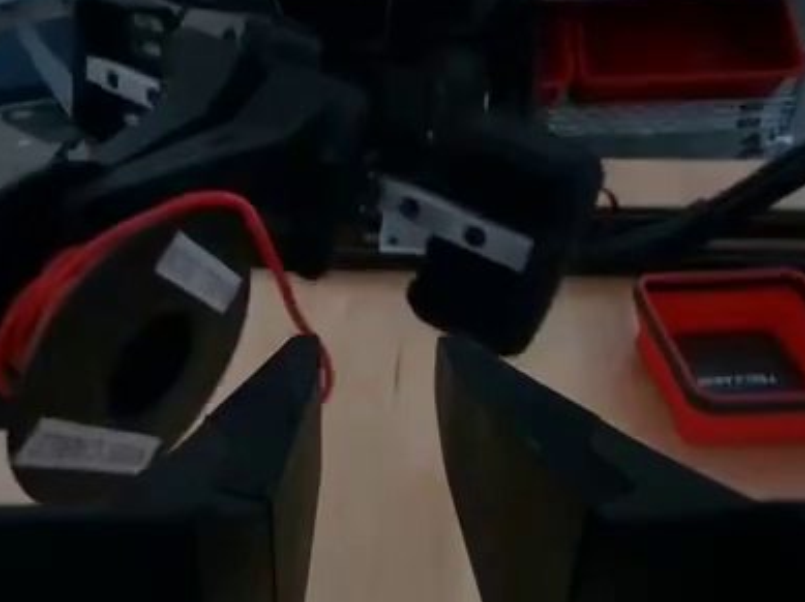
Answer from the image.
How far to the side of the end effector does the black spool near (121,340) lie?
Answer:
left by 5.1 centimetres
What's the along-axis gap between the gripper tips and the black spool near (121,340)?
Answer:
approximately 2.5 centimetres
